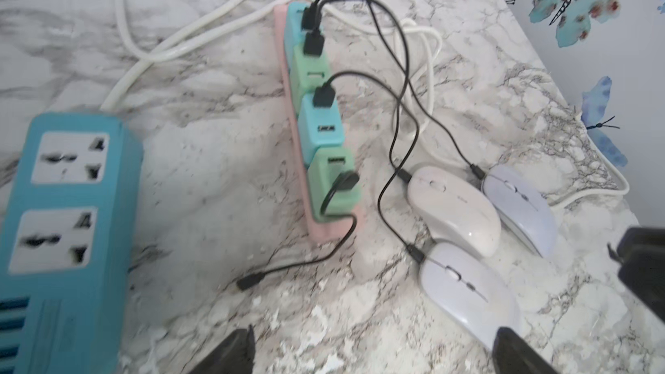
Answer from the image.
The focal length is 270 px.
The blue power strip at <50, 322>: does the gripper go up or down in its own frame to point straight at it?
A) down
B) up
A)
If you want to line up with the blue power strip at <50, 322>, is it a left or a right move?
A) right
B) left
B)
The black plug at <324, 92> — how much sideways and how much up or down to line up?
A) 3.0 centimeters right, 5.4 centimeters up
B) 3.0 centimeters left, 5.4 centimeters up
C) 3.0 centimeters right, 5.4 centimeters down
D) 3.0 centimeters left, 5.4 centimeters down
B)
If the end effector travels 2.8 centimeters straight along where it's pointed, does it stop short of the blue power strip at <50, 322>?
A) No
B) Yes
B)
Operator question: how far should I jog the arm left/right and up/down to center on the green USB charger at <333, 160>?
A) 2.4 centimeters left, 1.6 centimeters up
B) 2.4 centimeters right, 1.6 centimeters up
A)
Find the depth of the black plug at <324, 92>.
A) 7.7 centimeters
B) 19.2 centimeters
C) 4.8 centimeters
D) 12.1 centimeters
B)
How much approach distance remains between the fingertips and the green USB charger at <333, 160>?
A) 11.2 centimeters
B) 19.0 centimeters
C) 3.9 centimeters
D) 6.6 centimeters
A)
